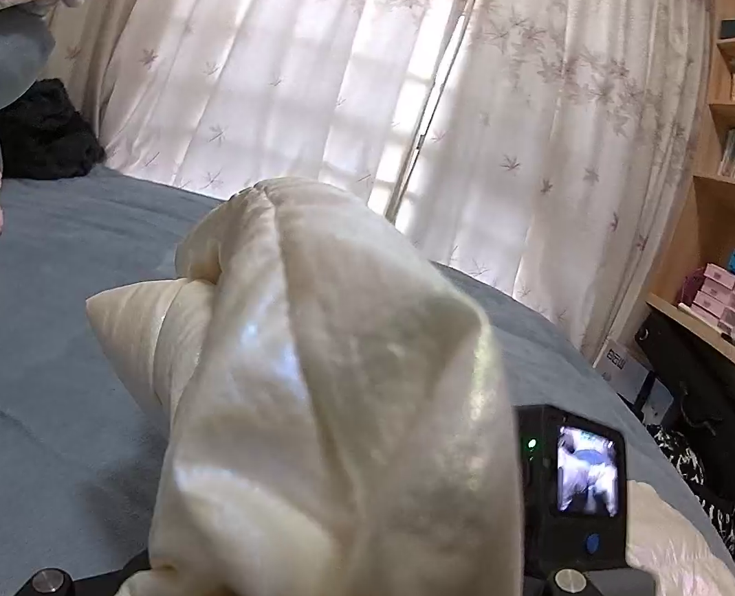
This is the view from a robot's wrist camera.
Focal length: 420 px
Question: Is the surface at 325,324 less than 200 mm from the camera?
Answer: yes

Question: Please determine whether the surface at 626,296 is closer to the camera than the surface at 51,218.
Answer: no

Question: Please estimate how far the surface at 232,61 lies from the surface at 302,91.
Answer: Just about 239 mm.

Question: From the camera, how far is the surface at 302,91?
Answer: Around 1188 mm.

